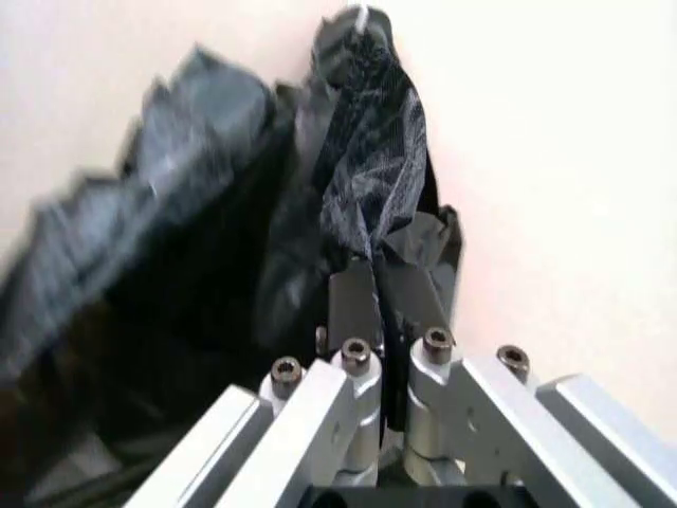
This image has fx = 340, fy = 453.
At what distance from the camera does the spot at pixel (x=561, y=224) appear in centimeters? Number only.
Answer:
33.2
the spot at pixel (x=112, y=156) vs the spot at pixel (x=499, y=249), which is further away
Answer:
spot at pixel (x=112, y=156)
What's the distance to the spot at pixel (x=523, y=51) from the camera position in centimeters? Number only.
Answer:
32.9
Check whether the distance from the camera to the spot at pixel (x=647, y=76) is below 20 centimeters. Return a boolean.
Answer:
False
What's the camera's distance to the spot at pixel (x=450, y=146) in centimeters? Number only.
Answer:
34.3
Please give distance of the spot at pixel (x=523, y=51) from the spot at pixel (x=647, y=76). Use centimeters. Number only.
Answer:
11.1
What is the distance between the camera and the spot at pixel (x=645, y=346) in centimeters? Number only.
Answer:
32.6
